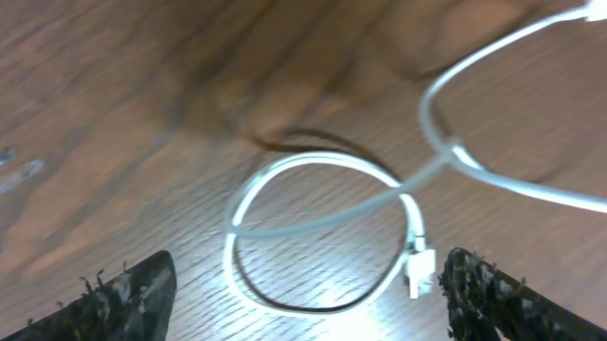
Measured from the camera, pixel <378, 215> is 162 mm away.
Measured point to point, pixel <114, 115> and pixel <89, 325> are 106 mm apart.
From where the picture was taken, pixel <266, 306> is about 167 mm away.
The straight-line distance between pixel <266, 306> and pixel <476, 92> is 149 mm.
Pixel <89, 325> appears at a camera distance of 62 mm.
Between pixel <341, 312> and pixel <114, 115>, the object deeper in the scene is pixel <341, 312>.
